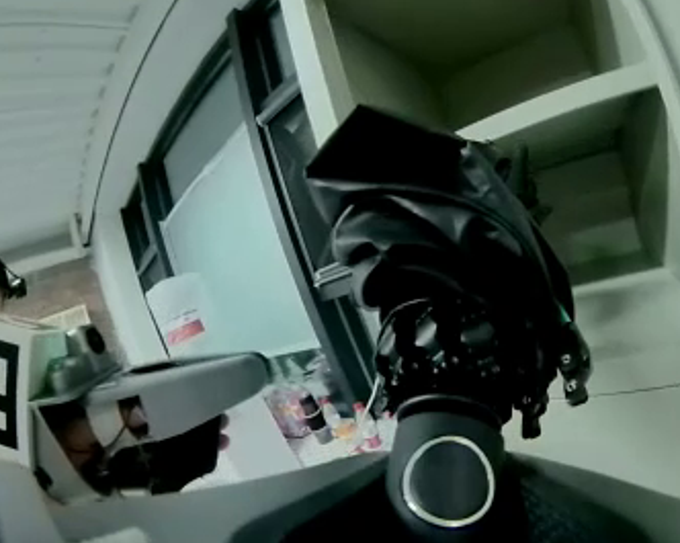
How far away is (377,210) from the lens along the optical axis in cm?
10.3

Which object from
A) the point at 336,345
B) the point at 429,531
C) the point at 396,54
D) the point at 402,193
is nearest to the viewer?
the point at 429,531

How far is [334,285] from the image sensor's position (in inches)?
50.31

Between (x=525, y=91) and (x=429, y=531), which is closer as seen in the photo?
(x=429, y=531)

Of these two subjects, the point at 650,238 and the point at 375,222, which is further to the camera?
the point at 650,238

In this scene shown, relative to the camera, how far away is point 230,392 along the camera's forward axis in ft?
0.568

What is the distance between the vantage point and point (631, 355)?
0.471ft

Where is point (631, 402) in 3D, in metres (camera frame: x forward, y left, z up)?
(0.144, -0.204, -0.096)

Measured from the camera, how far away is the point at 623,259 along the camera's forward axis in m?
0.364

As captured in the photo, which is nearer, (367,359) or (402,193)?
(402,193)

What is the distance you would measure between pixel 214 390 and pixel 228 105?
194.3cm

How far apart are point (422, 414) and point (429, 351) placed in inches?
0.76

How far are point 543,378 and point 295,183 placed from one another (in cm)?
138.9

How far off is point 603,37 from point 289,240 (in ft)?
4.060

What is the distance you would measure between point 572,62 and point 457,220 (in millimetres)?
578

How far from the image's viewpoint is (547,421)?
19.4 cm

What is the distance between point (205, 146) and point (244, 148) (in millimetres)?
531

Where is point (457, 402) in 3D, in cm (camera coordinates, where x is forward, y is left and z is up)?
(8.0, -3.2, -3.8)

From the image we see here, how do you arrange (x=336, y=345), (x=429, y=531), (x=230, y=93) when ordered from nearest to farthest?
(x=429, y=531) → (x=336, y=345) → (x=230, y=93)

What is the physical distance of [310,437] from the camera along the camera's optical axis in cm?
142.3

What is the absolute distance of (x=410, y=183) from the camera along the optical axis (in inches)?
3.92

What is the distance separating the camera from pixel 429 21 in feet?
1.186

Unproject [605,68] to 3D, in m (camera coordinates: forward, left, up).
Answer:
(0.279, -0.328, 0.296)
